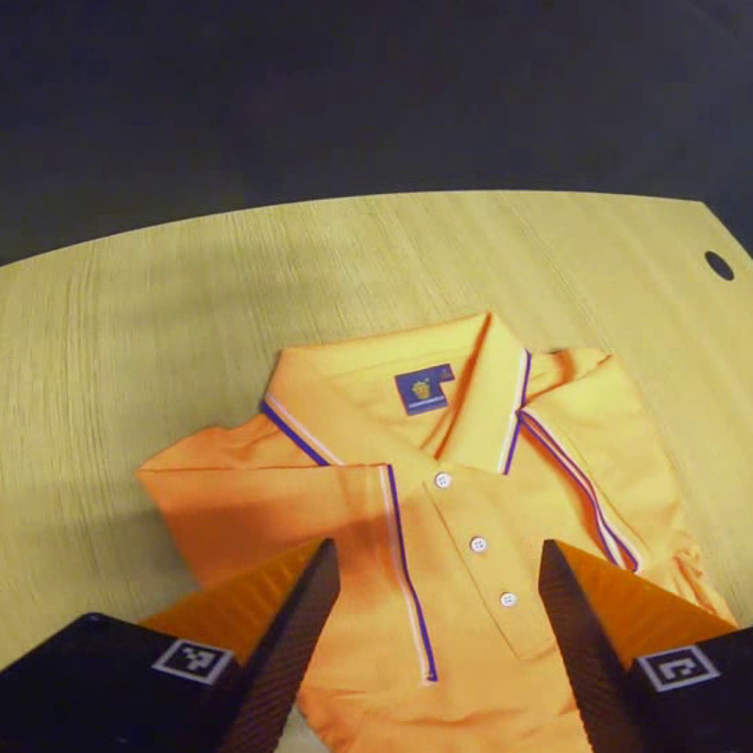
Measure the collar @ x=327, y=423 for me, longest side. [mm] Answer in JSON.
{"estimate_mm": 176}
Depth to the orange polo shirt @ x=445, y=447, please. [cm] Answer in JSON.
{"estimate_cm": 27.7}
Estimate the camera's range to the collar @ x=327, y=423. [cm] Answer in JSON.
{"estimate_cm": 26.2}
